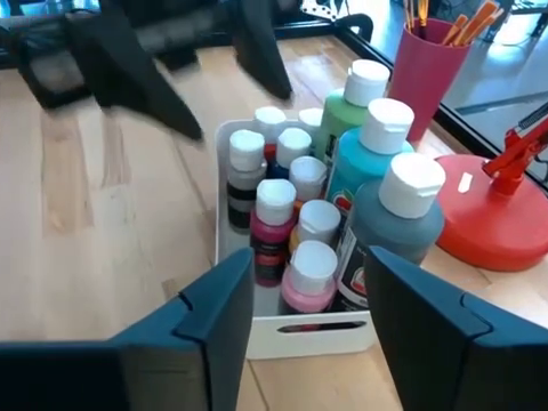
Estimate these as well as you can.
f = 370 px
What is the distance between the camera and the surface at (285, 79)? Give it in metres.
0.213m
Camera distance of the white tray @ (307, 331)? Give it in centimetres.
23.9cm
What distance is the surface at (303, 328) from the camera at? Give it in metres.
0.234m
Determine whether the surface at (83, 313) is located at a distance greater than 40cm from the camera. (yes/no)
no
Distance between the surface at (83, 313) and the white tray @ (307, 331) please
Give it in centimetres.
17.6cm
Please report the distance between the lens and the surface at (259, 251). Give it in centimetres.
27.9cm
